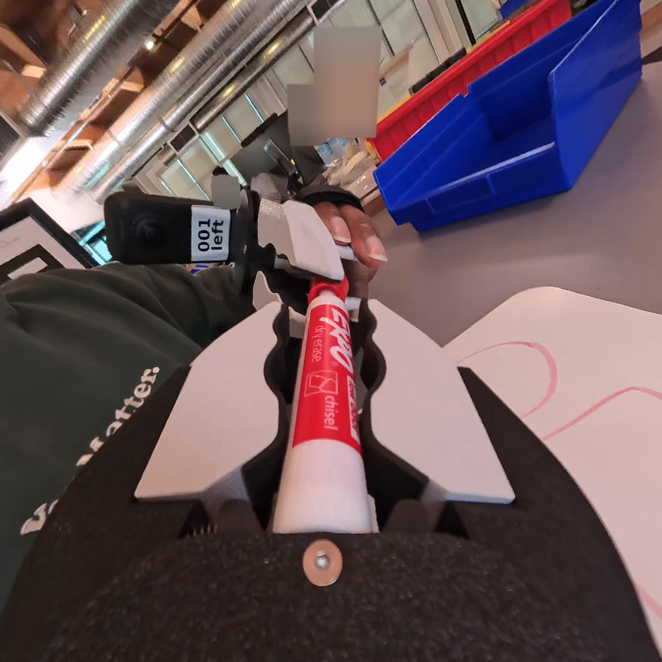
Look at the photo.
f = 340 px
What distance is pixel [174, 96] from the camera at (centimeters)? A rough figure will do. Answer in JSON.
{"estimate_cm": 451}

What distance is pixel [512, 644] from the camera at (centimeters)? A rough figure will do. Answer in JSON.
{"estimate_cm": 4}

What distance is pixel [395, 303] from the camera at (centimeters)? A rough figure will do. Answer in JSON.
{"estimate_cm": 36}

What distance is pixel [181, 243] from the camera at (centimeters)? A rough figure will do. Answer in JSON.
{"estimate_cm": 23}

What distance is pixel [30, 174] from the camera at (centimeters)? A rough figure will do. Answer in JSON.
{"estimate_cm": 351}

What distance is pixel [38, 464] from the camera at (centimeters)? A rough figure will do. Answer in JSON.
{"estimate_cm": 19}

